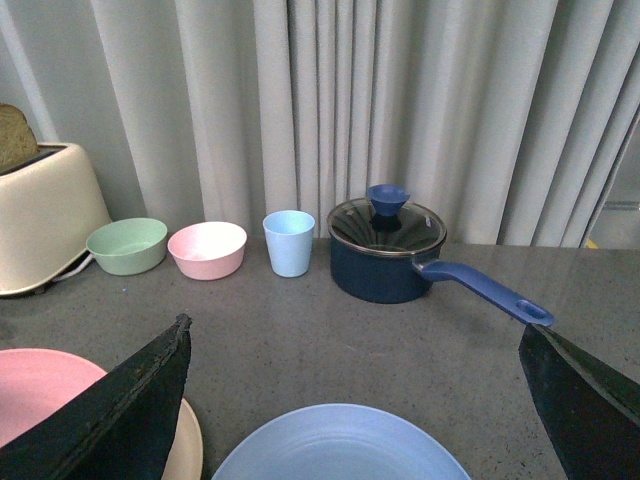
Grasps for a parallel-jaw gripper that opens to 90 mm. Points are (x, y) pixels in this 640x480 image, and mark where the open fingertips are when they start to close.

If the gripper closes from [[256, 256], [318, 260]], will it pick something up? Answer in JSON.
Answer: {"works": false, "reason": "slips"}

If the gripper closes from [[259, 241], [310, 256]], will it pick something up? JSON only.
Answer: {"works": true}

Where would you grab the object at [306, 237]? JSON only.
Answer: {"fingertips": [[261, 251], [318, 249]]}

